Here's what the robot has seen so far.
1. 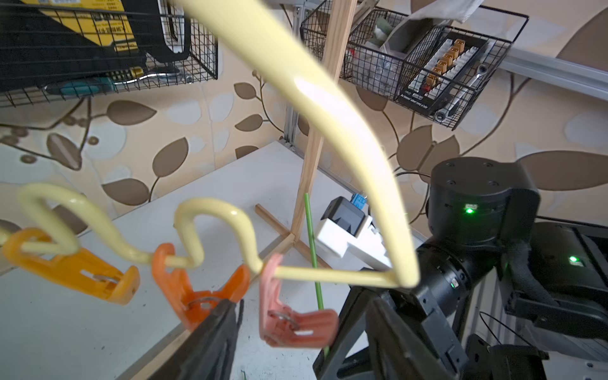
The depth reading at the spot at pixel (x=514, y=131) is 43 cm.
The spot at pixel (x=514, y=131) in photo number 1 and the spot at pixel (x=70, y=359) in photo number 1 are 89 cm apart.
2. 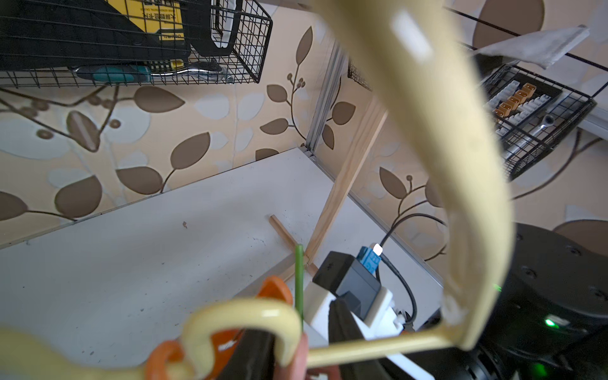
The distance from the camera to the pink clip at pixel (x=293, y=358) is 7 cm.
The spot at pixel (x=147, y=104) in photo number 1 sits 45 cm from the camera.
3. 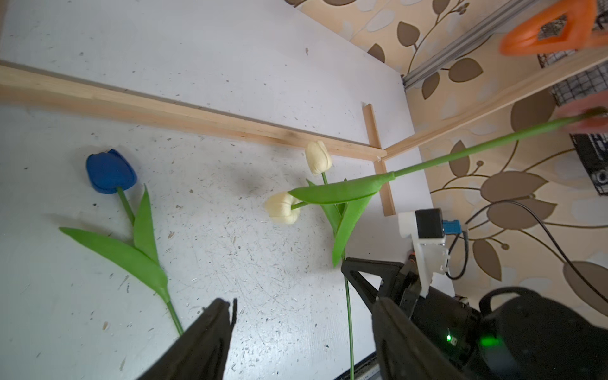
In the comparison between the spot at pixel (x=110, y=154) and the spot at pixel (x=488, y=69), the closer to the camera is the spot at pixel (x=110, y=154).
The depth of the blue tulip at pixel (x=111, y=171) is 21 cm.
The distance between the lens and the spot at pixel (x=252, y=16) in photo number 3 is 42 cm.
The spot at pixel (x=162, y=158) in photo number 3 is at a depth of 27 cm.
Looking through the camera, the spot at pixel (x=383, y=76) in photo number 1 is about 40 cm away.
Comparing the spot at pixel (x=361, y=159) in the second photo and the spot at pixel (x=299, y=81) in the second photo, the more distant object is the spot at pixel (x=299, y=81) in the second photo.
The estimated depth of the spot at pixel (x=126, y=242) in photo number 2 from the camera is 43 cm.
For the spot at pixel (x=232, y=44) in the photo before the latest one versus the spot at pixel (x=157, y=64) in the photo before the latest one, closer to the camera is the spot at pixel (x=157, y=64) in the photo before the latest one.
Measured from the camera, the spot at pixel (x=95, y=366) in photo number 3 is 20 cm away.
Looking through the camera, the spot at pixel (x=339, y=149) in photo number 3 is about 44 cm away.
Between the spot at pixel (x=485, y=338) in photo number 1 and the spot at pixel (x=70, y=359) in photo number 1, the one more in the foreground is the spot at pixel (x=70, y=359) in photo number 1.
